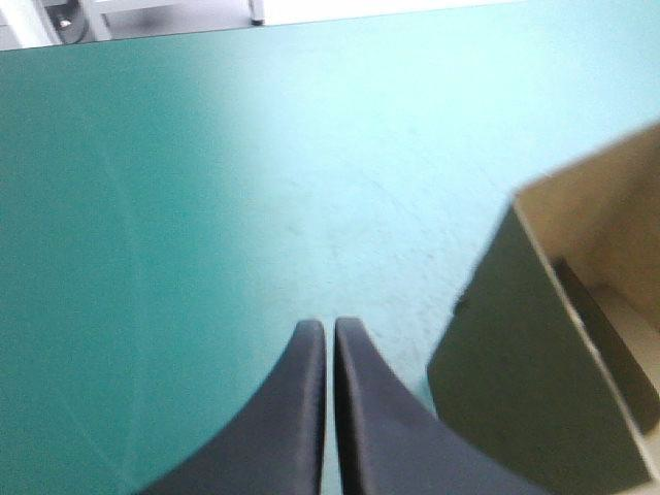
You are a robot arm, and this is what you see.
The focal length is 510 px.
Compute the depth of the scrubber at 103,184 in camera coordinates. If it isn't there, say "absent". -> absent
